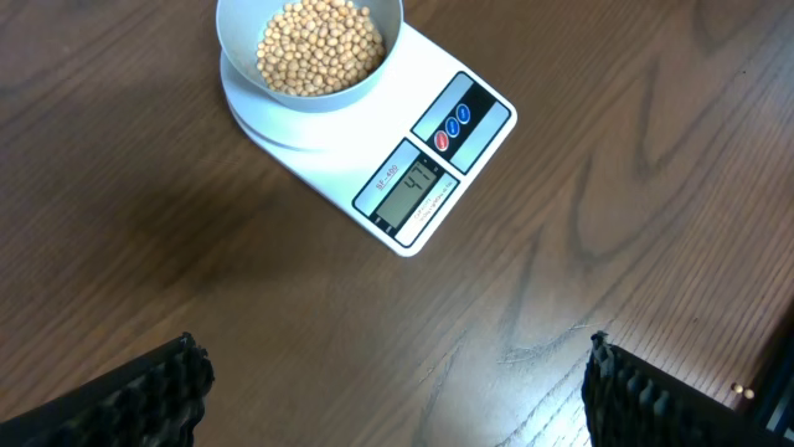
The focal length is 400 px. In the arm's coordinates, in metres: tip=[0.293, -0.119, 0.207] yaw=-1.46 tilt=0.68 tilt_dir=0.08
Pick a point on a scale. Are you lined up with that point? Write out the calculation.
Scale: pixel (390, 154)
Going straight down, the gripper lands at: (390, 330)
Offset right in the image: about -0.004 m
Offset up in the image: about 0.130 m
Image right, in the arm's axes = (cos(yaw), sin(yaw)) = (cos(-1.46), sin(-1.46)) = (0.111, -0.994)
Image up, in the arm's axes = (-sin(yaw), cos(yaw)) = (0.994, 0.111)
Move = offset right * image right + offset up * image up = -0.004 * (0.111, -0.994) + 0.130 * (0.994, 0.111) = (0.129, 0.018) m
New position = tip + move = (0.293, -0.119) + (0.129, 0.018) = (0.422, -0.101) m
Distance to move = sqrt(0.129^2 + 0.018^2) = 0.130 m
Lined up (within 0.02 m)? 0.130 >= 0.02, so no
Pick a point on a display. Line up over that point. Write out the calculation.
Display: pixel (414, 185)
Going straight down, the gripper lands at: (390, 330)
Offset right in the image: about 0.016 m
Offset up in the image: about 0.107 m
Image right, in the arm's axes = (cos(yaw), sin(yaw)) = (cos(-1.46), sin(-1.46)) = (0.111, -0.994)
Image up, in the arm's axes = (-sin(yaw), cos(yaw)) = (0.994, 0.111)
Move = offset right * image right + offset up * image up = 0.016 * (0.111, -0.994) + 0.107 * (0.994, 0.111) = (0.108, -0.004) m
New position = tip + move = (0.293, -0.119) + (0.108, -0.004) = (0.401, -0.123) m
Distance to move = sqrt(0.108^2 + (-0.004)^2) = 0.108 m
Lined up before moving (within 0.02 m)? 0.108 >= 0.02, so no
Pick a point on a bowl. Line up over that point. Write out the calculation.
Bowl: pixel (241, 22)
Going straight down, the gripper lands at: (390, 330)
Offset right in the image: about -0.106 m
Offset up in the image: about 0.203 m
Image right, in the arm's axes = (cos(yaw), sin(yaw)) = (cos(-1.46), sin(-1.46)) = (0.111, -0.994)
Image up, in the arm's axes = (-sin(yaw), cos(yaw)) = (0.994, 0.111)
Move = offset right * image right + offset up * image up = -0.106 * (0.111, -0.994) + 0.203 * (0.994, 0.111) = (0.190, 0.128) m
New position = tip + move = (0.293, -0.119) + (0.190, 0.128) = (0.483, 0.009) m
Distance to move = sqrt(0.190^2 + 0.128^2) = 0.229 m
Lined up before moving (within 0.02 m)? 0.229 >= 0.02, so no
